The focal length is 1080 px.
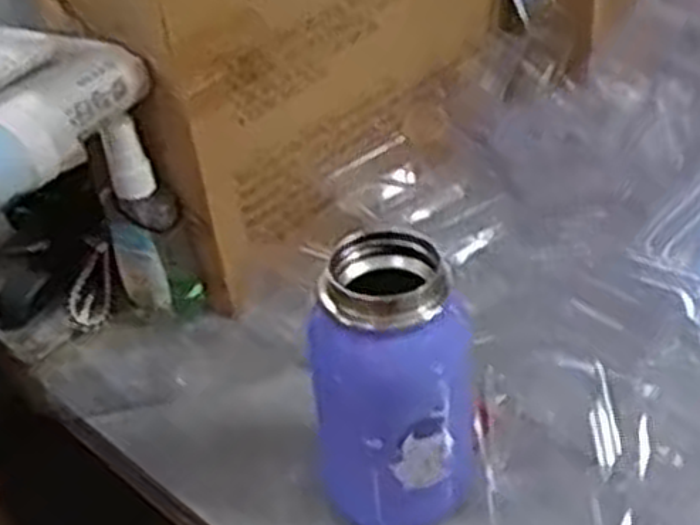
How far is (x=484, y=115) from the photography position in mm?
739

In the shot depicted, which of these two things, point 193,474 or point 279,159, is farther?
point 279,159

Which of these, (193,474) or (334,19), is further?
(334,19)

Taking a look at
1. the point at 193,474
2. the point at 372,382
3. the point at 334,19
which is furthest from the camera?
the point at 334,19

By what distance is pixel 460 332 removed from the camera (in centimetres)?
46.8

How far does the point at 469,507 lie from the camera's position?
53.1cm

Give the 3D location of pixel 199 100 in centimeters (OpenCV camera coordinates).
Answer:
(-8.1, -8.7, 60.3)

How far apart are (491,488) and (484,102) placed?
30.6cm

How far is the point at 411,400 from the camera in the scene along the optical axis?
47.0cm

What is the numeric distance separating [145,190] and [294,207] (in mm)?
97

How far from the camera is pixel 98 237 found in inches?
28.25

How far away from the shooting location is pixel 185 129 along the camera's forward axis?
0.61 m

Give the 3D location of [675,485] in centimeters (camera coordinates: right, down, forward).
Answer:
(15.9, 10.9, 51.3)

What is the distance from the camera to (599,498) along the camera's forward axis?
51.5cm

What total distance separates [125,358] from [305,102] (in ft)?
0.62

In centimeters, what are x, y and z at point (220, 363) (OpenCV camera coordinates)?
(-7.8, 6.2, 65.2)

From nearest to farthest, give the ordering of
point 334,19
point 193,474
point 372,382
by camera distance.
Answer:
point 372,382 → point 193,474 → point 334,19

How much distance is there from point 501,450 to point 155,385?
0.22 metres

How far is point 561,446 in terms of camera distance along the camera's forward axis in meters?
0.54

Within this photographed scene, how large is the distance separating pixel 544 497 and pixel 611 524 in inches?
1.41

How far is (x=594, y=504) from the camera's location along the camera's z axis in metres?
0.51

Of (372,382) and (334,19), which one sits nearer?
(372,382)

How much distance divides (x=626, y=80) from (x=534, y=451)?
32.4 cm
